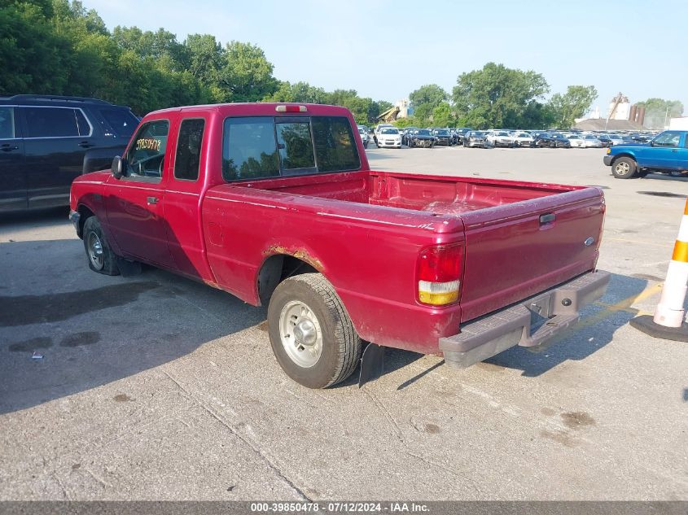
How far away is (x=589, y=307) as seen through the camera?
5.58 metres

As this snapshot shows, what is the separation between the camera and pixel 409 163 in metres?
25.2

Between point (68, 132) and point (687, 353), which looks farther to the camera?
point (68, 132)

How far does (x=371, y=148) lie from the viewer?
40625 mm

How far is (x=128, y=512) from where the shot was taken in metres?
2.62

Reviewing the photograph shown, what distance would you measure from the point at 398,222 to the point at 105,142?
26.6ft

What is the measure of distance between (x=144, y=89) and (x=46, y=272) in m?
27.4

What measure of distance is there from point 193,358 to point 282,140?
2.01 meters

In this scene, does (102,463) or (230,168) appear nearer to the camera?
(102,463)

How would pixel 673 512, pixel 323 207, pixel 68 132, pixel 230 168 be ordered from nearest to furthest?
pixel 673 512, pixel 323 207, pixel 230 168, pixel 68 132

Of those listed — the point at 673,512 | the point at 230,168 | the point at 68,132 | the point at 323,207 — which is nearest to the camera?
the point at 673,512

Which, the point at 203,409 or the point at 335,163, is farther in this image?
the point at 335,163

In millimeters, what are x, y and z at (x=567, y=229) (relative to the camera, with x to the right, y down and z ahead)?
(1554, -198, 3814)

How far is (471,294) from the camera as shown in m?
3.17

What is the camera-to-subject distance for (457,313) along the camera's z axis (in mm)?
3100

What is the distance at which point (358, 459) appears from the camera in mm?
3072

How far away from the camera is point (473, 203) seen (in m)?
5.02

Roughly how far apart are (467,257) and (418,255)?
0.97ft

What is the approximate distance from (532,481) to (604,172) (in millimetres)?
22106

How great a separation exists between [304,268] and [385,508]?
1.88m

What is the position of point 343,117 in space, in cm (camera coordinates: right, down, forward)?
(-1, -138, 543)

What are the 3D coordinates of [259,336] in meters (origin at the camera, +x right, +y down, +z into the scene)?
(-0.73, 0.68, 4.74)

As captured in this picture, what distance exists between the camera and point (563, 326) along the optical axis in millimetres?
3648
